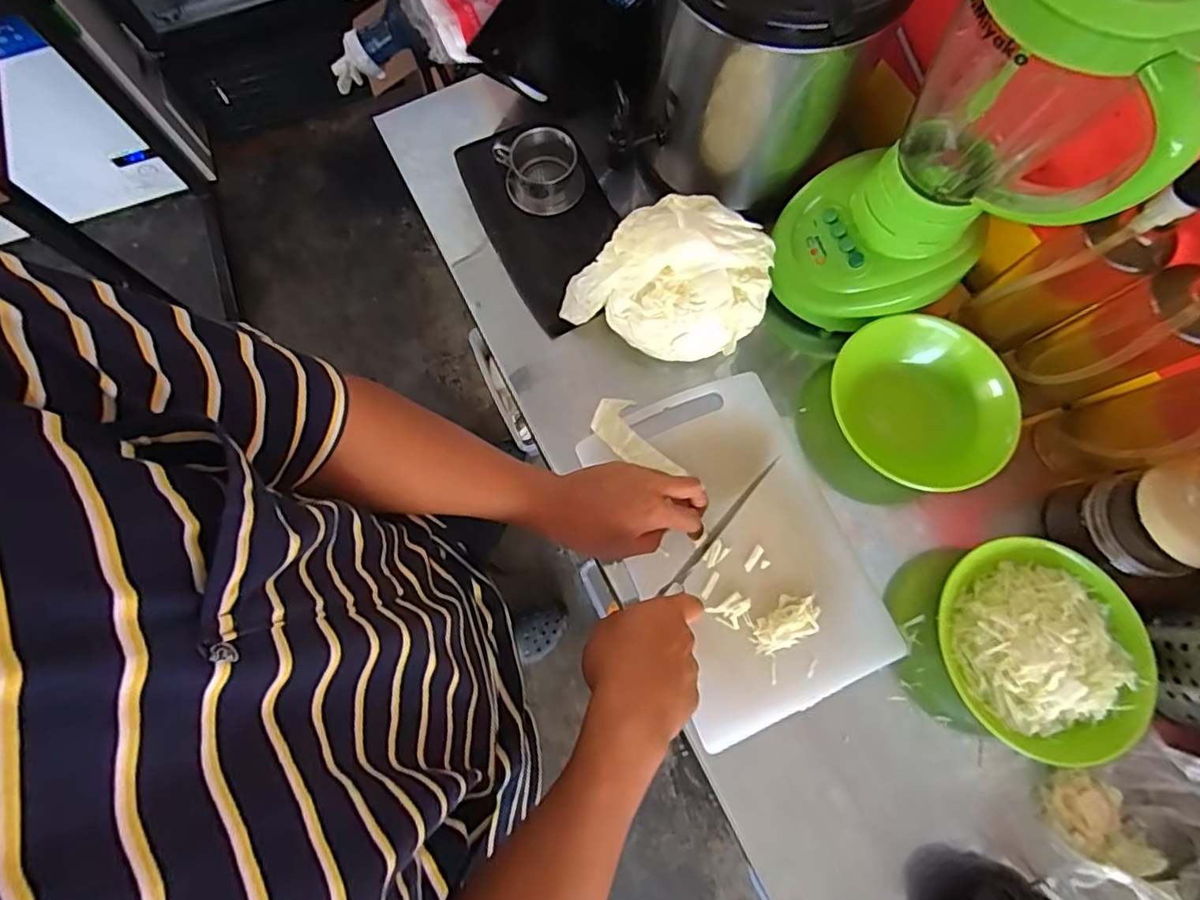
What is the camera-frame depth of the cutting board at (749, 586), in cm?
59.4
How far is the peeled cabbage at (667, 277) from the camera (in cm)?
62.3
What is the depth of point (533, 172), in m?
0.67
